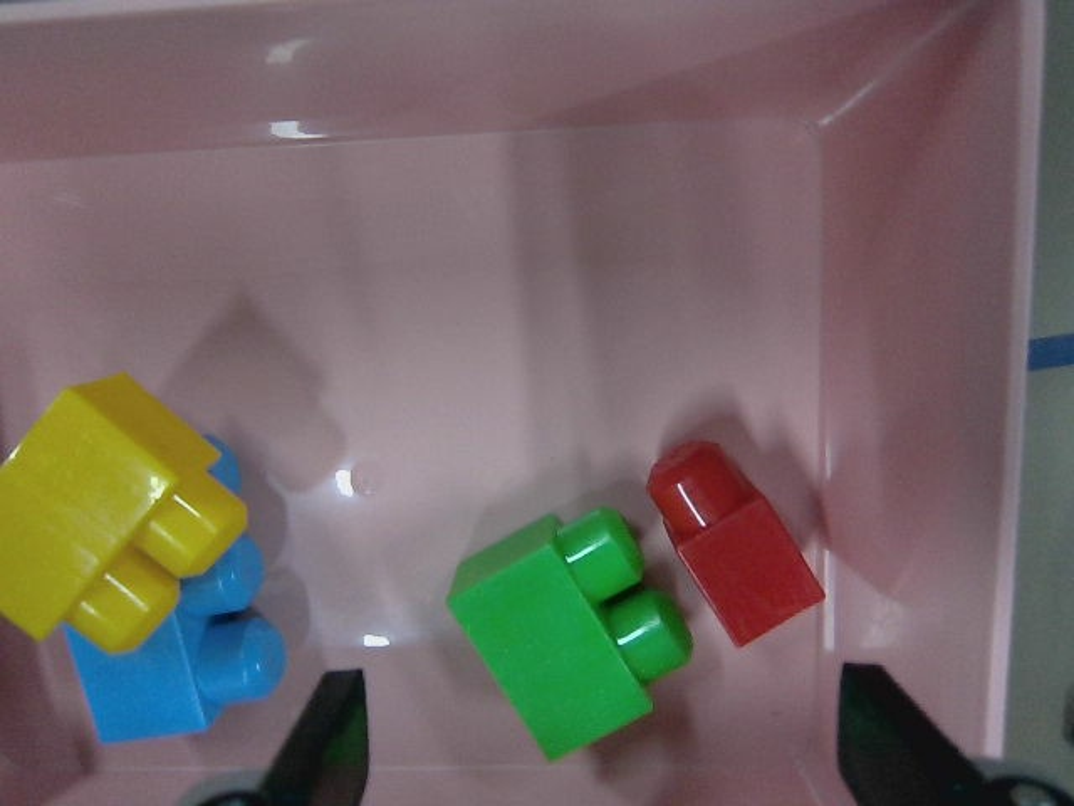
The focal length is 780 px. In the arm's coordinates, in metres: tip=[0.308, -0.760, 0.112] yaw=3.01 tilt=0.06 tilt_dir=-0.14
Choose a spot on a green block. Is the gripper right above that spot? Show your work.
Green block: pixel (573, 638)
Spot straight below the gripper: (597, 575)
Offset right in the picture: about -0.008 m
Offset up in the picture: about -0.019 m
Picture right, in the arm's axes = (cos(yaw), sin(yaw)) = (cos(3.01), sin(3.01)) = (-0.991, 0.131)
Picture up, in the arm's axes = (-sin(yaw), cos(yaw)) = (-0.131, -0.991)
Move = offset right * picture right + offset up * picture up = -0.008 * (-0.991, 0.131) + (-0.019) * (-0.131, -0.991) = (0.010, 0.018) m
Goal = tip + move = (0.308, -0.760) + (0.010, 0.018) = (0.318, -0.742) m
Distance to move = sqrt(0.010^2 + 0.018^2) = 0.021 m
Lined up (within 0.02 m)? 0.021 >= 0.02, so no
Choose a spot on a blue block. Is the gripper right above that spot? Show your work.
Blue block: pixel (210, 659)
Spot straight below the gripper: (597, 575)
Offset right in the picture: about -0.121 m
Offset up in the picture: about -0.027 m
Picture right, in the arm's axes = (cos(yaw), sin(yaw)) = (cos(3.01), sin(3.01)) = (-0.991, 0.131)
Picture up, in the arm's axes = (-sin(yaw), cos(yaw)) = (-0.131, -0.991)
Move = offset right * picture right + offset up * picture up = -0.121 * (-0.991, 0.131) + (-0.027) * (-0.131, -0.991) = (0.123, 0.011) m
Goal = tip + move = (0.308, -0.760) + (0.123, 0.011) = (0.431, -0.749) m
Distance to move = sqrt(0.123^2 + 0.011^2) = 0.123 m
Lined up (within 0.02 m)? 0.123 >= 0.02, so no
